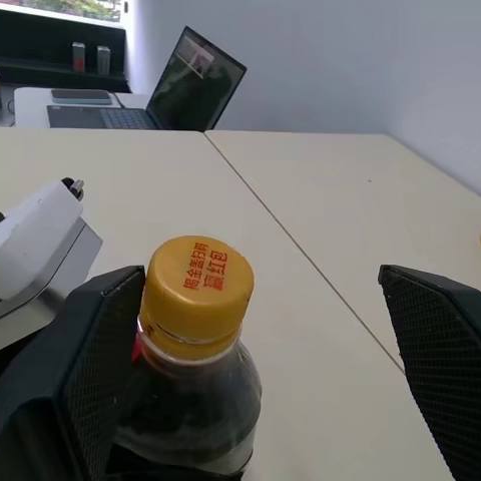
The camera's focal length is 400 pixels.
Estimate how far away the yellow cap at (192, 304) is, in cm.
10.7
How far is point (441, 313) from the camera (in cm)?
7.6
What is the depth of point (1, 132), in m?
0.462
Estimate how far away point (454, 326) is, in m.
0.072
